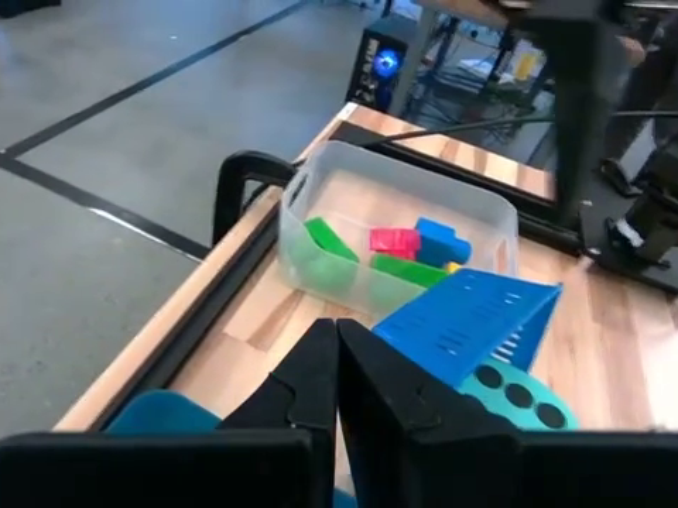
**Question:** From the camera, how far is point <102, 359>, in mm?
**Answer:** Approx. 1196 millimeters.

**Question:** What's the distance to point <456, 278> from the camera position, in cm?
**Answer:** Approx. 27.8 centimeters.

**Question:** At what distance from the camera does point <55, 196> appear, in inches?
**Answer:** Approx. 62.6 inches.

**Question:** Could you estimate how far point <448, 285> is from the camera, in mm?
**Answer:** Approx. 271 millimeters.

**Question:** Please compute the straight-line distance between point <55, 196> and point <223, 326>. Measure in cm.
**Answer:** Approx. 157.8 centimeters.

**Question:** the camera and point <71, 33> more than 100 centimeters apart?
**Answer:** Yes.

